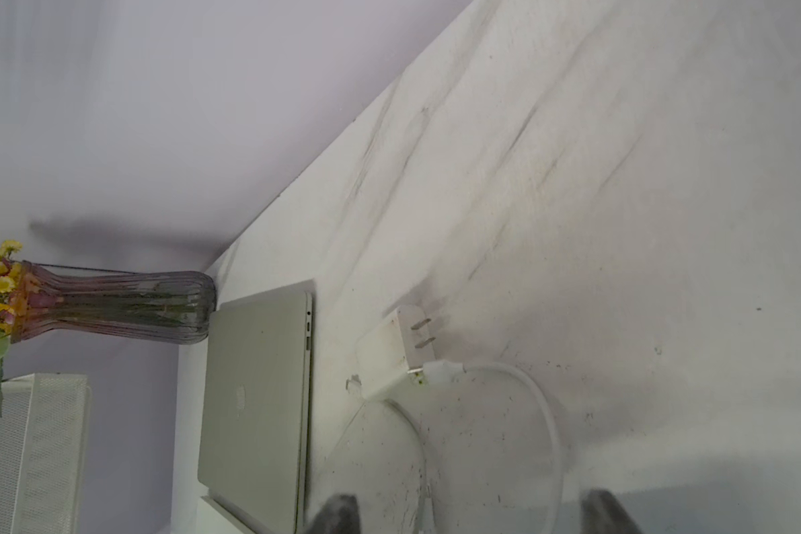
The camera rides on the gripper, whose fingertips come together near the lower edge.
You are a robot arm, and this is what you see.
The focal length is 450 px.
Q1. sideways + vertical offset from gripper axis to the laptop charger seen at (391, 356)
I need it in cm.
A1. left 5 / down 11

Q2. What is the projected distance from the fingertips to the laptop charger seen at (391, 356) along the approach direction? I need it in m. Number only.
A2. 0.19

